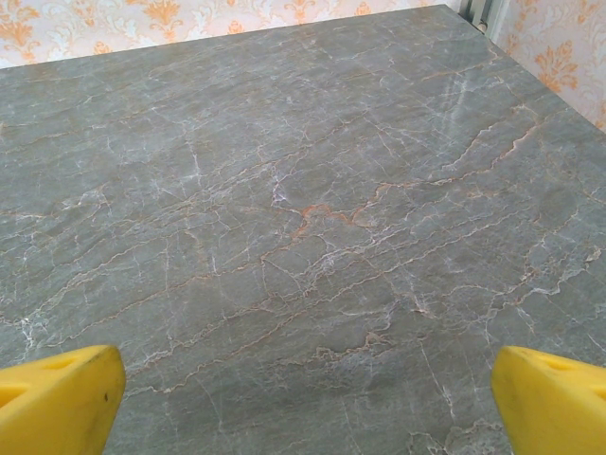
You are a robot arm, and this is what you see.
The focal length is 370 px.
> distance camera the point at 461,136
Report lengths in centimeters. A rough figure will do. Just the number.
25
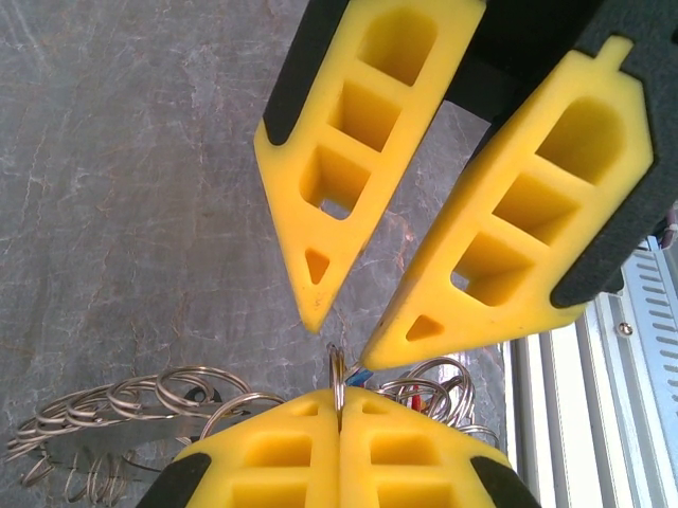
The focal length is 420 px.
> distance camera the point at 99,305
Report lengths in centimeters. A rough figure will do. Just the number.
26
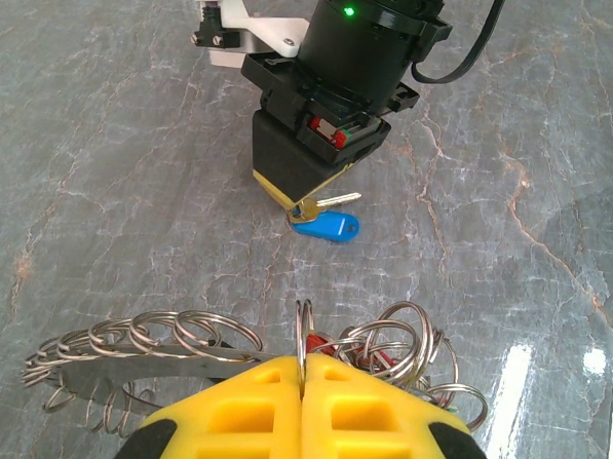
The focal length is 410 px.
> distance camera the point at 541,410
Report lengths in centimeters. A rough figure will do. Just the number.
23
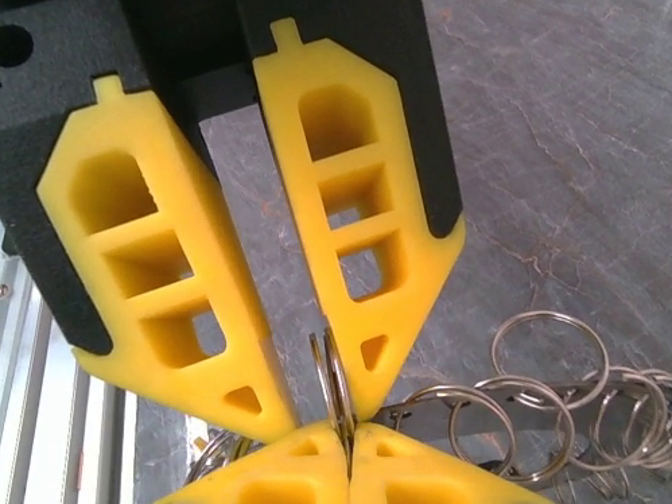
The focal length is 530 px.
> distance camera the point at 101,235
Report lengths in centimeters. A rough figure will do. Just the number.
8
